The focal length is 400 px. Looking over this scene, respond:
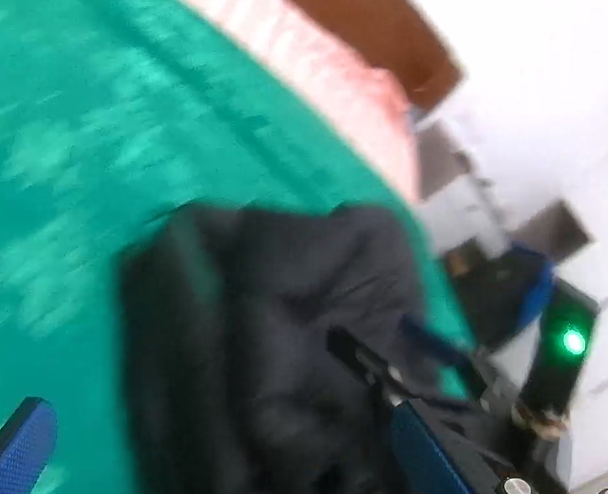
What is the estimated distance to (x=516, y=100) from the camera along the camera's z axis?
2.38 meters

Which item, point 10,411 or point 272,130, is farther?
point 272,130

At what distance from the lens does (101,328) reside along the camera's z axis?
0.813 feet

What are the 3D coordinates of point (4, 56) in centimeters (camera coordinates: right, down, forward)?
(-29.8, -21.6, 30.5)

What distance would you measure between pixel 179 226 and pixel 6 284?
142 millimetres

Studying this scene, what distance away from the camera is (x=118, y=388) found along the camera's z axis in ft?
0.76

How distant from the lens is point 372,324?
283 millimetres

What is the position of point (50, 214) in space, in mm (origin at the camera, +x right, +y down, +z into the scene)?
(-190, -29, 263)

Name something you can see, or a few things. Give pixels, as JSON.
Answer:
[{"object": "black puffer jacket", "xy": [278, 410]}, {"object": "green light", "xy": [572, 341]}]

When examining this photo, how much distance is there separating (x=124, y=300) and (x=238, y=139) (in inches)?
15.67

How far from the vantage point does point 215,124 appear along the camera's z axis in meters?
0.58

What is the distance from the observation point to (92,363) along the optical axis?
0.23m

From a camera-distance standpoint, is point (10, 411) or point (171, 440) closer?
point (10, 411)

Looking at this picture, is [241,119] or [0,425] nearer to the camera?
[0,425]

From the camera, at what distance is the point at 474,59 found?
85.19 inches

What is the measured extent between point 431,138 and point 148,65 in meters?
2.22

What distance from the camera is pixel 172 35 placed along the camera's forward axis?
26.89 inches

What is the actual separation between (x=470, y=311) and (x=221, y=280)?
224.2 cm
